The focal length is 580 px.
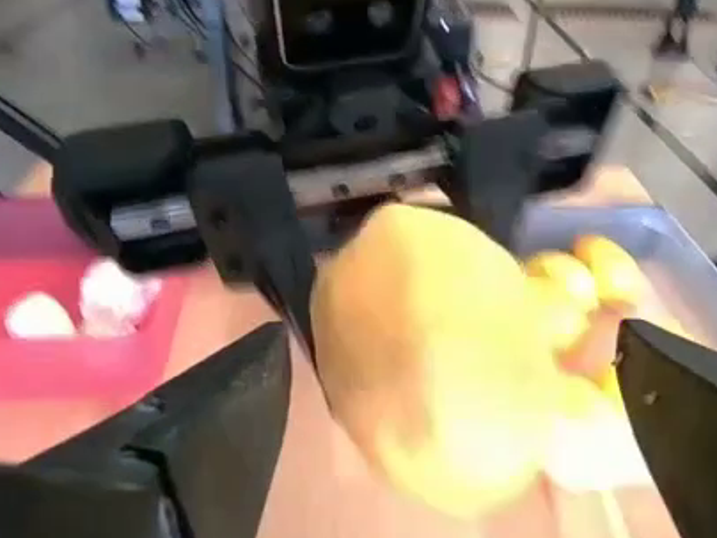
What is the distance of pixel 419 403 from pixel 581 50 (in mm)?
4020

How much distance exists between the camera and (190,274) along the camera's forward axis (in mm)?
557

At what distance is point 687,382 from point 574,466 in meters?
0.32

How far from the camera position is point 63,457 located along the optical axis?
0.06 meters

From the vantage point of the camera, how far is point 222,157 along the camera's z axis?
0.566 ft

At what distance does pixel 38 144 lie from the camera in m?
0.51

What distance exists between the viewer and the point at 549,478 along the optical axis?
388 millimetres

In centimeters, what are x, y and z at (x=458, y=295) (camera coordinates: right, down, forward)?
(2.1, 0.5, 11.7)

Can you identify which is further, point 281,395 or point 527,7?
point 527,7

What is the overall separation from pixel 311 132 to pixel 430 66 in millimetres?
47

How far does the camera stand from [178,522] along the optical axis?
6.8cm

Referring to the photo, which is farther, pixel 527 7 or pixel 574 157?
pixel 527 7

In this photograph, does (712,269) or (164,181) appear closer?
(164,181)

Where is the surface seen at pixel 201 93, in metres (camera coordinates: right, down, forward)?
(-0.764, -0.862, 2.858)

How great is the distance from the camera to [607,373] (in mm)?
415

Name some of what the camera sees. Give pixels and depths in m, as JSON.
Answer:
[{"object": "fruit", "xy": [439, 371], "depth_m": 0.113}]

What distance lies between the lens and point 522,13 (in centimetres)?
403.4

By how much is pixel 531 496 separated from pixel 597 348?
12.9 cm
